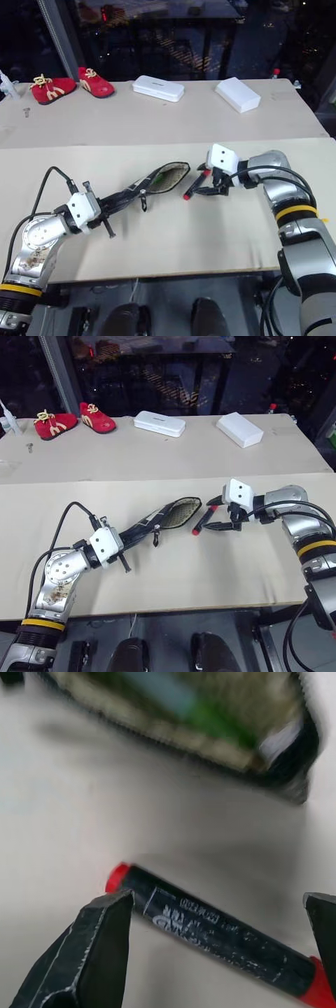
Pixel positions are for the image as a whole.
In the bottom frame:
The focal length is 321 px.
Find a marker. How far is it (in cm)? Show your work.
Position in the image: (221, 936)
Opposite edges: (219, 960), (239, 921)
Size in the image = sqrt((239 - 219)^2 + (960 - 921)^2) = 44 px
Real size: about 2.0 cm
Depth = focal length * real size / size in the image = 321 * 2.0 / 44 = 14.6 cm
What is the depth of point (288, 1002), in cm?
14.5
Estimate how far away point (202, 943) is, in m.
0.14
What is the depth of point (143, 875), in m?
0.14
